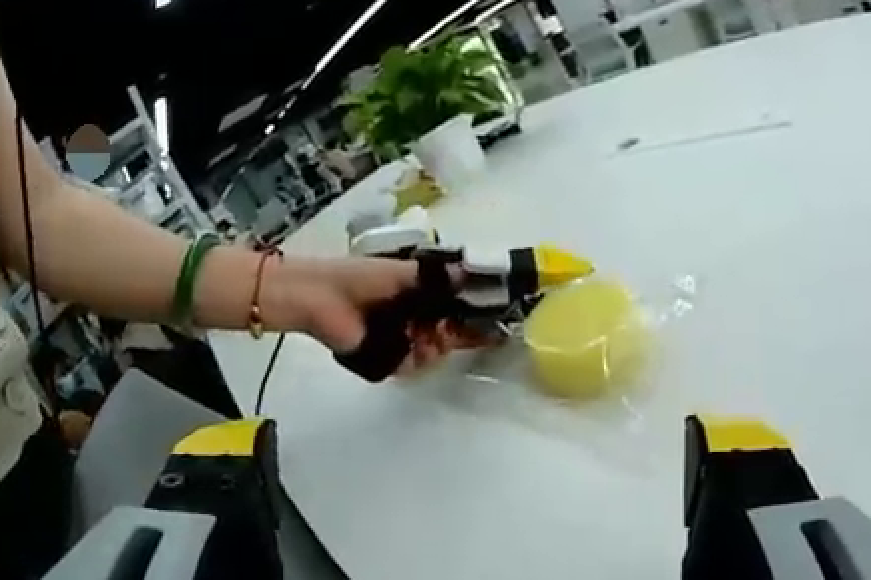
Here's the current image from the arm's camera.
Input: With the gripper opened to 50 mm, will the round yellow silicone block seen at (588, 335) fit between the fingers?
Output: no
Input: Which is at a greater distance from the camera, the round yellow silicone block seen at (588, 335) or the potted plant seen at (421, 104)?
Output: the potted plant
